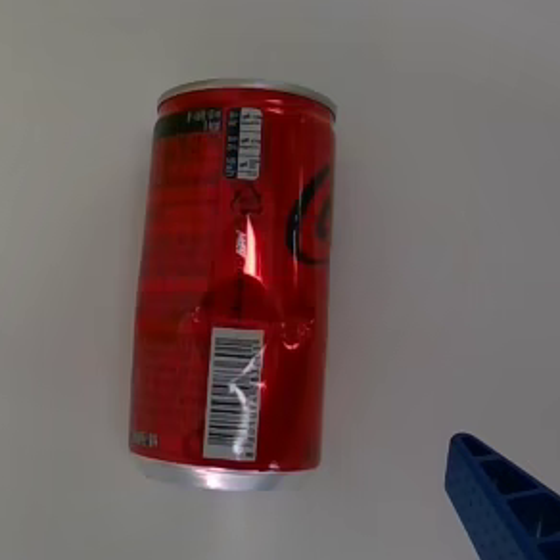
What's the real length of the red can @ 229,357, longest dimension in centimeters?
Around 10.3 cm long.

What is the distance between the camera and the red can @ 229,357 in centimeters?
Around 18.9 cm.

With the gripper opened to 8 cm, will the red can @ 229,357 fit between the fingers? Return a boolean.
true

